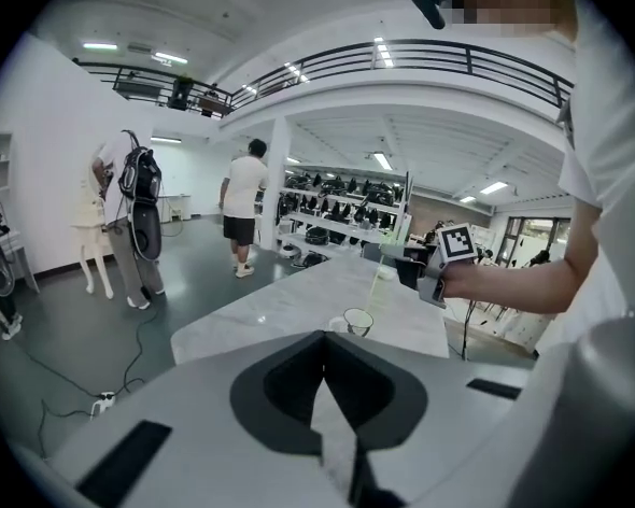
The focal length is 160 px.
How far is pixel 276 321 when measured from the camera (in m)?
0.47

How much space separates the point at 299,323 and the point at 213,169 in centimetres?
557.8

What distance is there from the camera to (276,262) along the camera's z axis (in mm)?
2584

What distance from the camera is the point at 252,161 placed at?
1.58 meters

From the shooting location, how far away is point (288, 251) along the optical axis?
273.0 cm

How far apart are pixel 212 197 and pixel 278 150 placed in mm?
3447

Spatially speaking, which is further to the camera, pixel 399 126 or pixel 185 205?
pixel 185 205

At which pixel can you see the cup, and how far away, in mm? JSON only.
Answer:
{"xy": [358, 323], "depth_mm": 363}

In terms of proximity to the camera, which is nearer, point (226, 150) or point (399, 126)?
point (399, 126)

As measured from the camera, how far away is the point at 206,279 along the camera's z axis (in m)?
1.78

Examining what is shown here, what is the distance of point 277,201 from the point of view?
2581 millimetres

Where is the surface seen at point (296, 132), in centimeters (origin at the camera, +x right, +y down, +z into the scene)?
(-48.0, -271.1, 311.3)

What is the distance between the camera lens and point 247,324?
42.7 cm

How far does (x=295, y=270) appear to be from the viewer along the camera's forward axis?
239.6 cm

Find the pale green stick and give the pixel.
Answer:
(375, 286)

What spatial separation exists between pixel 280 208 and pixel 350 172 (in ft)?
3.94

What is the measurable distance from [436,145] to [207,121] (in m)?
5.05

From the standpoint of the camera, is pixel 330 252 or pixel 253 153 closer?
pixel 253 153

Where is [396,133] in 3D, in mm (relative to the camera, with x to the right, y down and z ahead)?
(1450, -2219, 2394)
